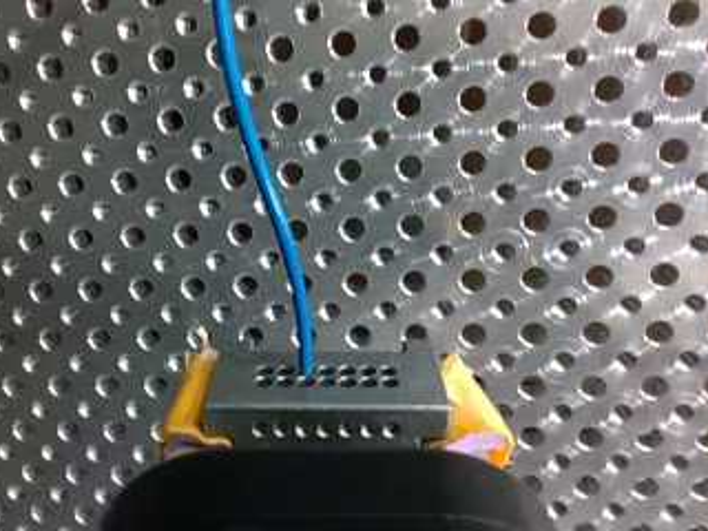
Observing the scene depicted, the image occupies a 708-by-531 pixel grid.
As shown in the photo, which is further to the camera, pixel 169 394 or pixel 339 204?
pixel 169 394

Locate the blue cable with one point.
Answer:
(273, 186)

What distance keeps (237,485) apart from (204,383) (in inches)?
1.96

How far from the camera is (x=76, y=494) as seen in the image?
0.27 meters

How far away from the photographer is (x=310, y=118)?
221mm

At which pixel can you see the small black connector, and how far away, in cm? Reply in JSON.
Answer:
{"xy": [328, 392], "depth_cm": 12.2}

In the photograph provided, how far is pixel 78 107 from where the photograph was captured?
0.746ft

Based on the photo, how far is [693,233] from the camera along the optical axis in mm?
220

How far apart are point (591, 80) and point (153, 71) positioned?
0.14 metres

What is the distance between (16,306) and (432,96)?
0.570 feet

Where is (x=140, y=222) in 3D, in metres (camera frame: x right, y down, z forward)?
(-0.077, -0.016, 0.237)

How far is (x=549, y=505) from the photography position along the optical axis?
0.25 metres

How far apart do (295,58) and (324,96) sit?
0.01 metres

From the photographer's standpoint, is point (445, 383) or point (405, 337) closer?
point (445, 383)

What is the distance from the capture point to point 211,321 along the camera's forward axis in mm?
245

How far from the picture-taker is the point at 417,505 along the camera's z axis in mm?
83

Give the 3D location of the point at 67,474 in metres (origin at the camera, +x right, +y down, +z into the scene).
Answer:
(-0.119, 0.087, 0.270)

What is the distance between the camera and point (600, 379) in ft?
0.78
